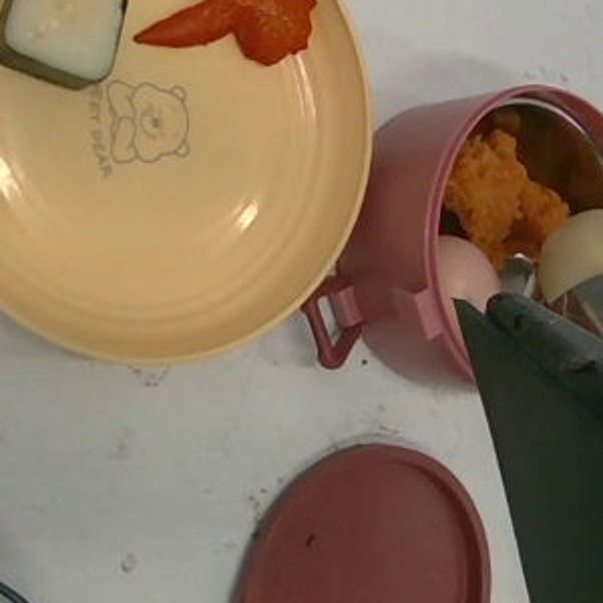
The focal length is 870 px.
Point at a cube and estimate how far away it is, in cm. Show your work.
Location: (59, 17)
Endpoints: (4, 1), (119, 42)
Size in the image = sqrt((119 - 4)^2 + (42 - 1)^2) = 122 px
Actual size: about 4.4 cm
Depth = focal length * actual size / size in the image = 870 * 4.4 / 122 = 31.4 cm
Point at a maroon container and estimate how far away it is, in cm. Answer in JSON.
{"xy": [405, 220], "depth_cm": 37.1}
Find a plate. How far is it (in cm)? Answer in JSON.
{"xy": [69, 258], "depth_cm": 34.2}
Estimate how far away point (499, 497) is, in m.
0.463
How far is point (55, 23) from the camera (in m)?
0.318
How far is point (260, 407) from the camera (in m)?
0.391
